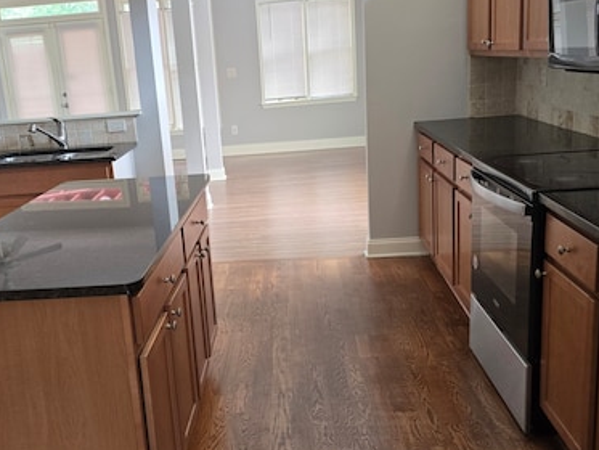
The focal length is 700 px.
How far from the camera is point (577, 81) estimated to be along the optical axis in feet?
11.5

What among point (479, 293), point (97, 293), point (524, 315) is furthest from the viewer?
point (479, 293)

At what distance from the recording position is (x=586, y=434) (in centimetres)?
204

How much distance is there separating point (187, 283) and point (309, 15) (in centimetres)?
736

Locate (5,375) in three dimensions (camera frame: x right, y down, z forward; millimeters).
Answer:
(-731, 374, 1687)

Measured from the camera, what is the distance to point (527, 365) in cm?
243

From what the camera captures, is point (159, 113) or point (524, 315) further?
point (159, 113)

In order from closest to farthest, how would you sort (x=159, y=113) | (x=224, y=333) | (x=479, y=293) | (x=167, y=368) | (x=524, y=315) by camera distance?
(x=167, y=368)
(x=524, y=315)
(x=479, y=293)
(x=224, y=333)
(x=159, y=113)

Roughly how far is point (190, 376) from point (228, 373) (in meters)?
0.66

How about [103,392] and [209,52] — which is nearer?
[103,392]

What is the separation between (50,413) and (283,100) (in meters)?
8.00

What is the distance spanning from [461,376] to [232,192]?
448cm

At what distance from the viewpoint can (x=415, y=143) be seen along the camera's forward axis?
454 cm

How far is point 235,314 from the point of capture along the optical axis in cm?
379

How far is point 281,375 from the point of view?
3046mm

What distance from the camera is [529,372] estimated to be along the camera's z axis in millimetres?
2427

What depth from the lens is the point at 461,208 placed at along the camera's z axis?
336cm

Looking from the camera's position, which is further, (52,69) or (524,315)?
(52,69)

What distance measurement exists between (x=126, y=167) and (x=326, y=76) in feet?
18.3

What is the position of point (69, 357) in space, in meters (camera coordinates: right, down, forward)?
(-0.56, 0.33, 1.68)

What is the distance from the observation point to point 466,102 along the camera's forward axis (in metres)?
4.47

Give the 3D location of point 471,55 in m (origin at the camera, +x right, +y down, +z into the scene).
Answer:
(1.03, -1.03, 4.39)

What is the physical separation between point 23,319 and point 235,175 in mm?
6397
